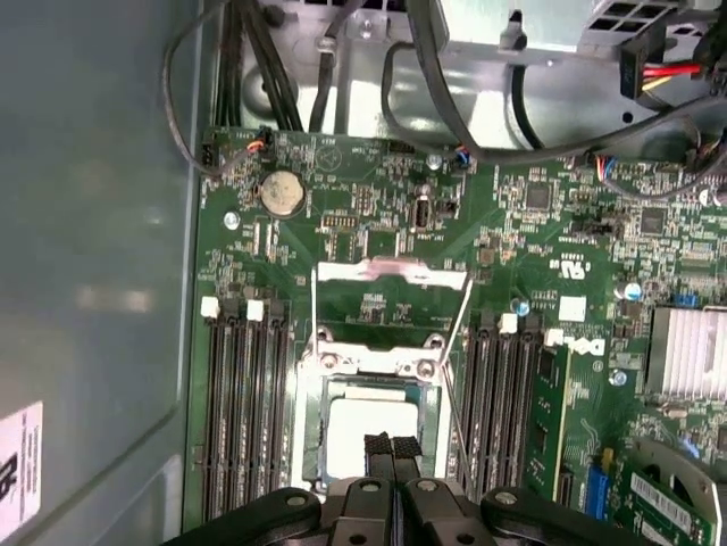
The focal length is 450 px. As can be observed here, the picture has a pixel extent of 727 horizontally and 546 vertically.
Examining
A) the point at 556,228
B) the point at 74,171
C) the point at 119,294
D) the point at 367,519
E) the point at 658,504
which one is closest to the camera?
the point at 367,519

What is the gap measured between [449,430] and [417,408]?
0.022 m

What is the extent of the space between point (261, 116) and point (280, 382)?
13.4 centimetres

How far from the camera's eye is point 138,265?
0.165 meters

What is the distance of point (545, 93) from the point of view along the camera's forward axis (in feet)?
0.741

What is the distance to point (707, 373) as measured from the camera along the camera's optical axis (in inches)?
8.39

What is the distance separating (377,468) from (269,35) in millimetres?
199

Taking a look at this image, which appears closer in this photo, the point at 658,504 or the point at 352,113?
the point at 658,504

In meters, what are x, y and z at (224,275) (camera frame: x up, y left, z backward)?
(0.002, 0.067, -0.216)

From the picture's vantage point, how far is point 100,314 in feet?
0.465

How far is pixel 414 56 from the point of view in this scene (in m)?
0.226

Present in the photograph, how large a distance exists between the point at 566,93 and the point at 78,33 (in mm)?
211

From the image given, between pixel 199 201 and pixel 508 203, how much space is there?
149 mm

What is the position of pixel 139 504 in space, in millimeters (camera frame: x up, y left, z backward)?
(-95, 95, -188)

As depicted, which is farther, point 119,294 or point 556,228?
point 556,228

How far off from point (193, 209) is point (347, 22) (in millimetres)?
119

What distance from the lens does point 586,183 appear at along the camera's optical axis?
0.713 feet

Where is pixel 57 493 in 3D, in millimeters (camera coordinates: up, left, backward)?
(-61, 87, -126)

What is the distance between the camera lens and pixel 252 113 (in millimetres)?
228

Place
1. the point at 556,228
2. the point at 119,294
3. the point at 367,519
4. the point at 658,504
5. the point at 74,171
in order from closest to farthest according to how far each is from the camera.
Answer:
the point at 367,519 < the point at 74,171 < the point at 119,294 < the point at 658,504 < the point at 556,228

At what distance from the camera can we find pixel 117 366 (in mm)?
155

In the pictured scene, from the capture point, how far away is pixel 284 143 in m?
0.214

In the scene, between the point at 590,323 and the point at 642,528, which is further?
the point at 590,323
